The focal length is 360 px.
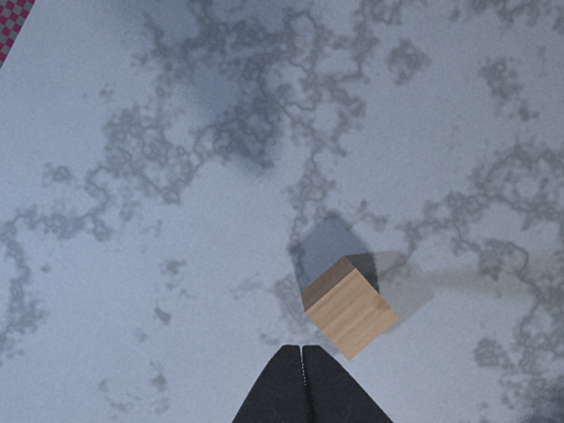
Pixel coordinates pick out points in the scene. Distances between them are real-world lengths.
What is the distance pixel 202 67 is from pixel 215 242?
0.110 metres

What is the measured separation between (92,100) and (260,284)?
156 millimetres

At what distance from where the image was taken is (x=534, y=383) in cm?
23.9

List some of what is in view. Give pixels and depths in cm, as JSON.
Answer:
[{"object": "block", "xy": [347, 308], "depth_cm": 19.7}]

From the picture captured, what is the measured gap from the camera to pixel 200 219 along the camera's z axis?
0.230 metres

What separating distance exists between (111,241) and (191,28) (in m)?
0.142

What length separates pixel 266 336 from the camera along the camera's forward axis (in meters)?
0.235

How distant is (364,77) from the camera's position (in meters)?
0.226

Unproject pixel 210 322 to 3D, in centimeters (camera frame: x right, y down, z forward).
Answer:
(-4.7, 7.2, 23.4)

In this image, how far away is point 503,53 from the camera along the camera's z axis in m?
0.226

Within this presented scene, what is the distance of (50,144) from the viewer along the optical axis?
0.226 meters

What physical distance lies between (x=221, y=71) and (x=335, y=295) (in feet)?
0.497

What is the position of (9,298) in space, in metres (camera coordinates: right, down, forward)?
(-0.175, 0.056, 0.231)

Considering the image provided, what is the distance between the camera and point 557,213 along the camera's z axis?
233 mm

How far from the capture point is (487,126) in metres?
0.229
